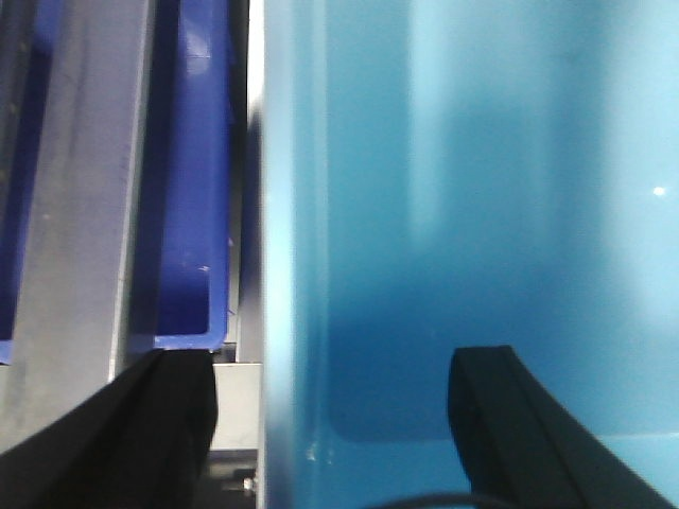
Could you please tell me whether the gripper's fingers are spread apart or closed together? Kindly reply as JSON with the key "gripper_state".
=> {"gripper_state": "spread apart"}
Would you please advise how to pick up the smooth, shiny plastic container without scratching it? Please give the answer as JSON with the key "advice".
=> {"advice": "Grip it gently by its rim, keep it level, and avoid dragging hard edges across its glossy surface."}
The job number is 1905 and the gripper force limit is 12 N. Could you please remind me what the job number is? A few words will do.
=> Job number 1905
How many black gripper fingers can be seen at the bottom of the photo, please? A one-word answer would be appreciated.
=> Two
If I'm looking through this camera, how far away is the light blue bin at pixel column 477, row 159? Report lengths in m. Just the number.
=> 0.202
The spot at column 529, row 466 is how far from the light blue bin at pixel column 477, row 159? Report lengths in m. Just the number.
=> 0.144
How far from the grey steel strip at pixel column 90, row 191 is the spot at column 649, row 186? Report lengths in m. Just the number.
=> 0.214
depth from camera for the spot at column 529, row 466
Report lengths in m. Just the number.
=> 0.075
